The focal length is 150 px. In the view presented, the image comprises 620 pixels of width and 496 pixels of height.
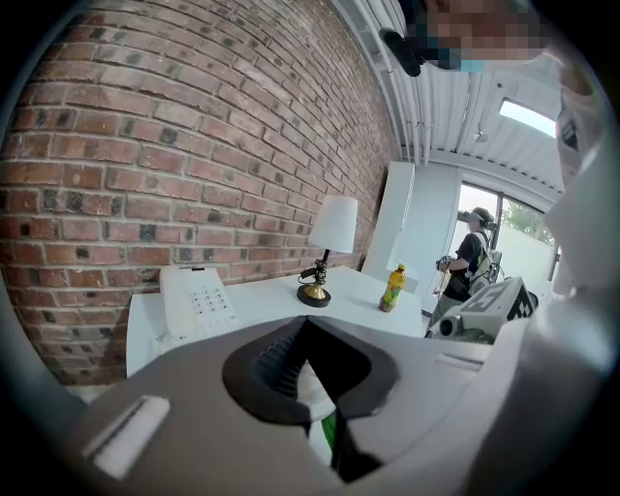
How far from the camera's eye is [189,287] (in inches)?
11.57

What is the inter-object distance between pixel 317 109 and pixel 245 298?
816 millimetres

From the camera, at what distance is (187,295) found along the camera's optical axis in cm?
27.0

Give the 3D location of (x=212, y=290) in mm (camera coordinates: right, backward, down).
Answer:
(-243, -329, 114)

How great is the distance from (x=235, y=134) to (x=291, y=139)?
221 millimetres

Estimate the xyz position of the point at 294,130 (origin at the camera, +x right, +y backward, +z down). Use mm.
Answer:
(-49, -476, -444)

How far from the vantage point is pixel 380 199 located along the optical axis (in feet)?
5.39

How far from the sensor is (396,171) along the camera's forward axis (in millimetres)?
1373

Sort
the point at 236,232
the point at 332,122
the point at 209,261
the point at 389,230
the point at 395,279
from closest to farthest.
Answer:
the point at 209,261 < the point at 236,232 < the point at 395,279 < the point at 332,122 < the point at 389,230

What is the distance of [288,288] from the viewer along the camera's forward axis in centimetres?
57.4

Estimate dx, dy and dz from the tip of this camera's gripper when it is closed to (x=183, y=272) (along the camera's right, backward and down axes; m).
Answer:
(-0.339, -0.209, 0.019)

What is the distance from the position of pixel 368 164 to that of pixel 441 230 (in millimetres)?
2139

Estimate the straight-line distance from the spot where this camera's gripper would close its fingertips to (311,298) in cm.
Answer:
40.8

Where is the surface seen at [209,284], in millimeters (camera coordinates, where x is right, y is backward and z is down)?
(-258, -338, 102)

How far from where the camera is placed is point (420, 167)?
7.203 ft

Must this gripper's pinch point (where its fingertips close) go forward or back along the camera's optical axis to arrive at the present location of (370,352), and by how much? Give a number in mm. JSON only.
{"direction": "back", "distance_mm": 53}

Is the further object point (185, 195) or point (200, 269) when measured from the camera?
point (200, 269)

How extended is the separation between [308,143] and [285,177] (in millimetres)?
200

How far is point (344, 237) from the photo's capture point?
44.3cm

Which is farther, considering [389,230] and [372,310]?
[389,230]

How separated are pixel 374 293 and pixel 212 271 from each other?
2.481ft

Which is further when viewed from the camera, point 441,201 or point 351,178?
point 441,201

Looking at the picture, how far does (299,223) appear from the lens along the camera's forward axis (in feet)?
2.19

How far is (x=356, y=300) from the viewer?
1.990 ft

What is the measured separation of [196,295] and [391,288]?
661mm

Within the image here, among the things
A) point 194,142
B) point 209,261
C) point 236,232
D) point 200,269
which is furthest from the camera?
point 236,232

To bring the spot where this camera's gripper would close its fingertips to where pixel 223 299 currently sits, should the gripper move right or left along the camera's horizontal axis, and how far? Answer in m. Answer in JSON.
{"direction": "left", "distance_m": 0.216}
